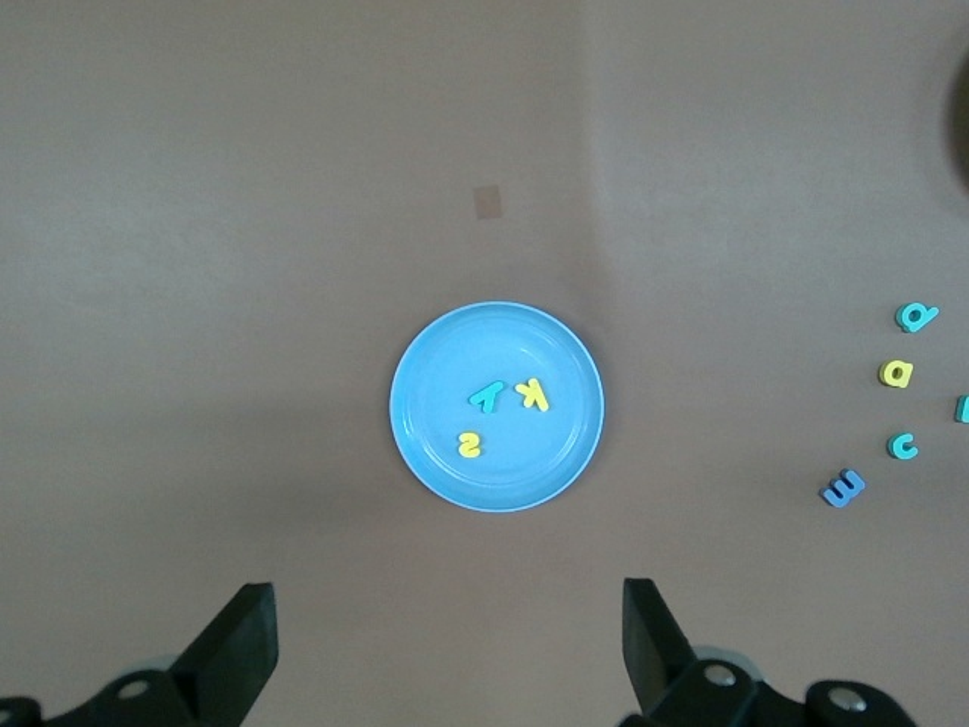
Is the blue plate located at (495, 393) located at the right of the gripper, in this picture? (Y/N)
Y
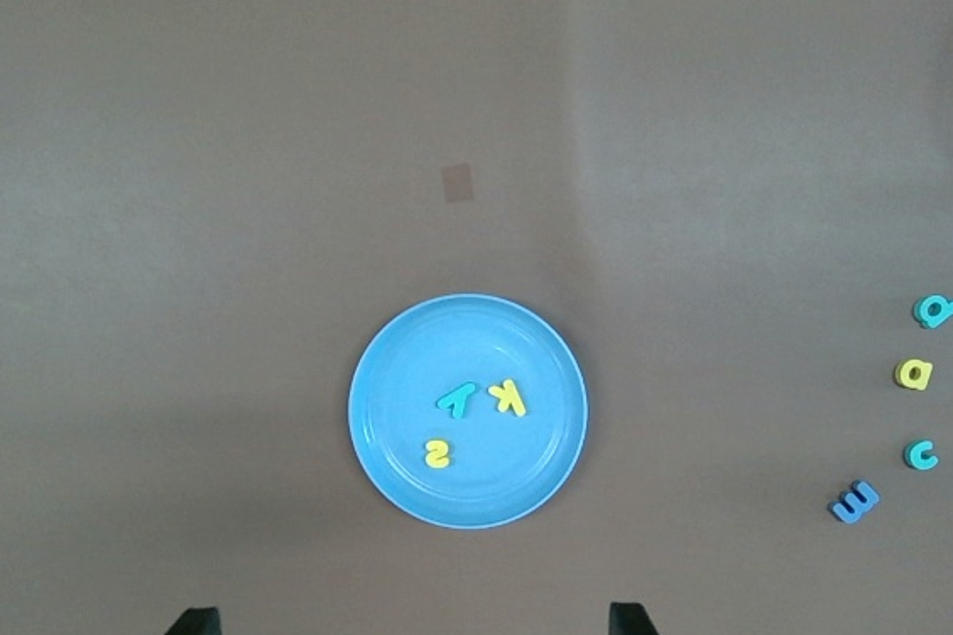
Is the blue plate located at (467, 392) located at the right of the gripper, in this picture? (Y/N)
Y
